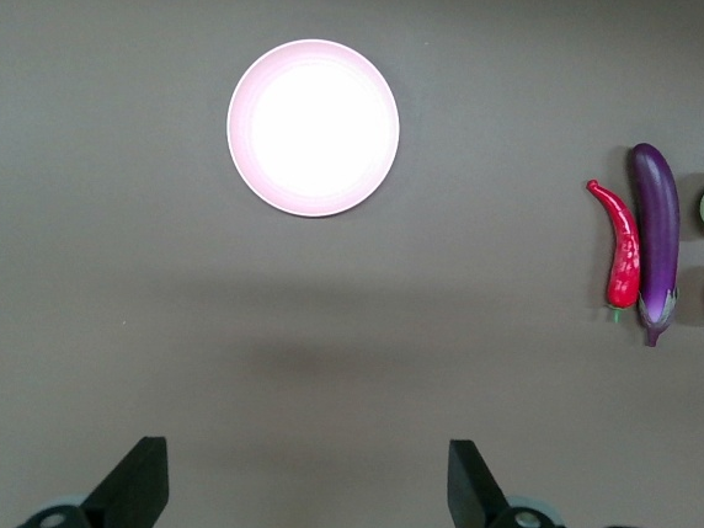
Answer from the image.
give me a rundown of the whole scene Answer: A pale pink round plate with a bright, washed-out center sits on a plain grey surface. On the right, a red chili pepper and a purple eggplant lie side by side, with a sliver of something else cut off at the edge. Two dark gripper fingers show at the bottom.
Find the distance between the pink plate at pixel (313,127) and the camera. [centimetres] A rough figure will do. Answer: around 56 centimeters
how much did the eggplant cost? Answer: Can't tell the eggplant's price from a photo.
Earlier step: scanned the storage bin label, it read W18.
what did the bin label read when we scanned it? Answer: It read W18.
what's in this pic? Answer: It's a gripper camera view of a grey surface with a light pink plate, a red chili and a purple eggplant.
